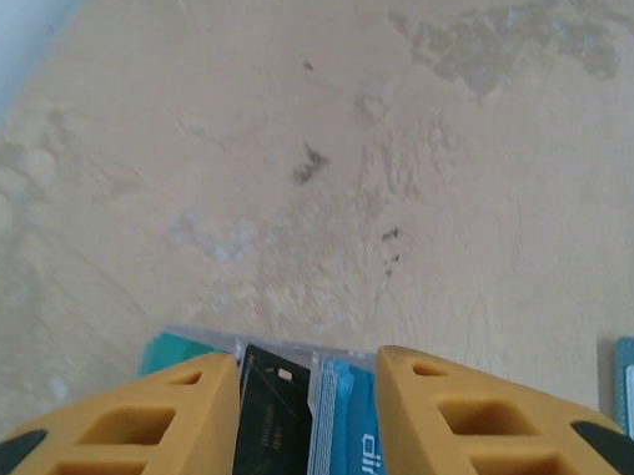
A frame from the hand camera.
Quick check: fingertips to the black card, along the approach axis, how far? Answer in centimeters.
5.5
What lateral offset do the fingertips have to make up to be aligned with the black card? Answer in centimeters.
left by 1.2
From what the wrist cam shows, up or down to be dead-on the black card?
down
